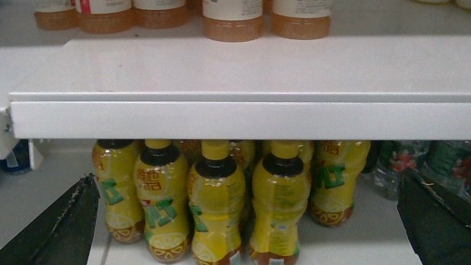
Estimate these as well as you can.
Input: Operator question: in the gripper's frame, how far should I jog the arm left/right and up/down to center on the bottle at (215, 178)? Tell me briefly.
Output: Go 0.4cm left and 19.7cm down.
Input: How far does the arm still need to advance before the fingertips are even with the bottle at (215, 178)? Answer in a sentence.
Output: The fingertips would come level with the bottle at (215, 178) after a forward move of 22.9cm.
